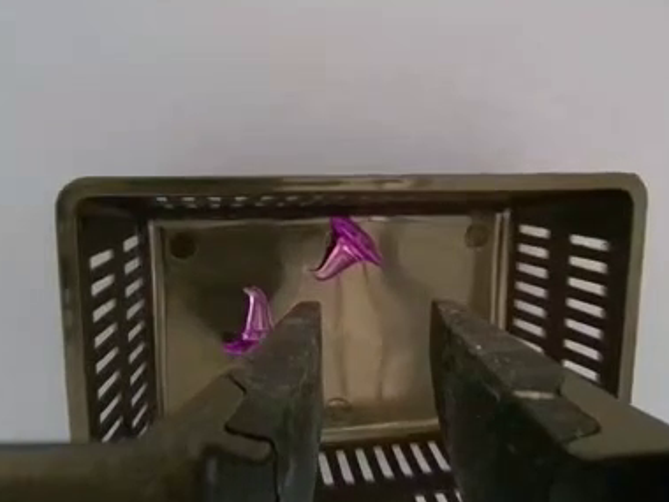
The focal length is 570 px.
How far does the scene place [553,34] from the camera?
20.1 cm

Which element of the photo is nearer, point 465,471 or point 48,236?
point 465,471

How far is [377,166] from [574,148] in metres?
0.075

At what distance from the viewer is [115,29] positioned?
173 millimetres

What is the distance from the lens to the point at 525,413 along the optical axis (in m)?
0.069

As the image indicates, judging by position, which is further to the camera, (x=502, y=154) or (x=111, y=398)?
(x=502, y=154)

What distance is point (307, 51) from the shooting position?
7.32 inches

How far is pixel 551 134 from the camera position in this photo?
20.7 cm

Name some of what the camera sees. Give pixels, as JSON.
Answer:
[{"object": "black bin", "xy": [351, 206]}]

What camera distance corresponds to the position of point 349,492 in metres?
0.184

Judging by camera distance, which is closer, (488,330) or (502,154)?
(488,330)

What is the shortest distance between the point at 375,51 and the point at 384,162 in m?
0.037

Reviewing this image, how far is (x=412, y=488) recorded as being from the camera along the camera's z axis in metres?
0.186

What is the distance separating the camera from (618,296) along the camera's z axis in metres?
0.165

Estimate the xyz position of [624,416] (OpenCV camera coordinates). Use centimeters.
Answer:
(3.2, 1.8, 6.4)

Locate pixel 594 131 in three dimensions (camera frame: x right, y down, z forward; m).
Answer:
(0.095, -0.044, 0.210)

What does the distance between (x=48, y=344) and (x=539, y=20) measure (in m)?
0.199

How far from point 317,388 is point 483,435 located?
25 mm
